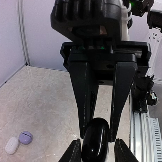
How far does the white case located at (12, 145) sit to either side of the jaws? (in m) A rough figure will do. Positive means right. -0.28
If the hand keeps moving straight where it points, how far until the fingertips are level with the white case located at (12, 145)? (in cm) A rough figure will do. 13
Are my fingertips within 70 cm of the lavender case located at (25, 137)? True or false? true
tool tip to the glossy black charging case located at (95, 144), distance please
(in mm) 7
